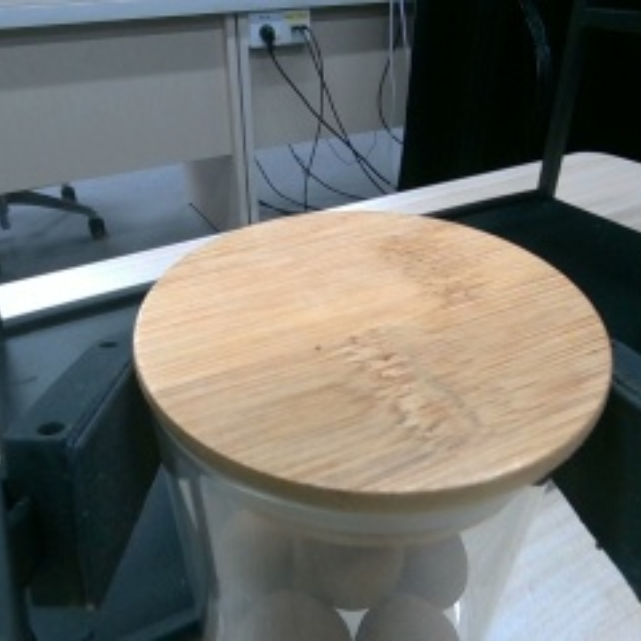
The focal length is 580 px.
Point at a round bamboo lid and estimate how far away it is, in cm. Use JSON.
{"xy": [372, 353], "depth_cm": 7.4}
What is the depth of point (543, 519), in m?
0.20
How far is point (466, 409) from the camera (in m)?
0.07
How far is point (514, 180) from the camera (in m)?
0.50
